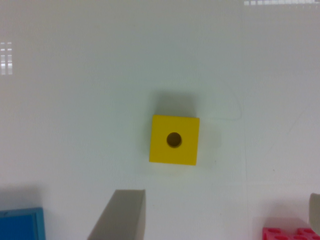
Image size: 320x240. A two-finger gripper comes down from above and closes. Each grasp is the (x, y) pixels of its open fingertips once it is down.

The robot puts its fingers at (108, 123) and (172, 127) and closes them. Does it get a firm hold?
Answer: No

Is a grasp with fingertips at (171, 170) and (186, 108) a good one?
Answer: Yes

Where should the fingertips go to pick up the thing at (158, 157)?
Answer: [[141, 135], [205, 141]]

